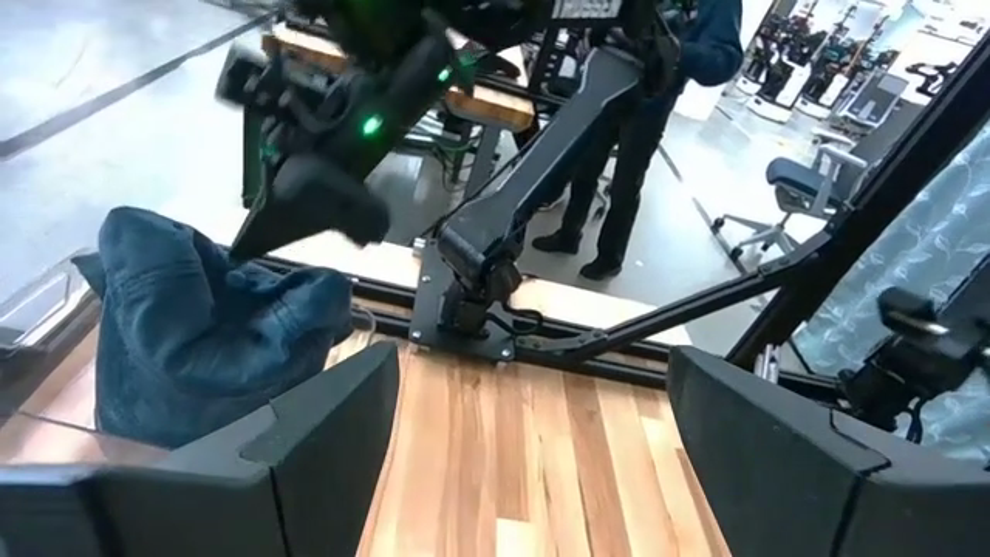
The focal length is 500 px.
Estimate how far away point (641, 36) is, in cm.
48.7
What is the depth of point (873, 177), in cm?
50.4
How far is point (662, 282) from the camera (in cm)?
274.2
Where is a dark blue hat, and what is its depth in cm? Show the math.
Location: (221, 331)
Edges: (164, 445), (225, 254)
Span in pixels = √((225 − 164)² + (445 − 254)²) = 201 px
Real span ≈ 14.8 cm
Depth = focal length × real span / span in pixels = 500 × 14.8 / 201 = 36.8 cm
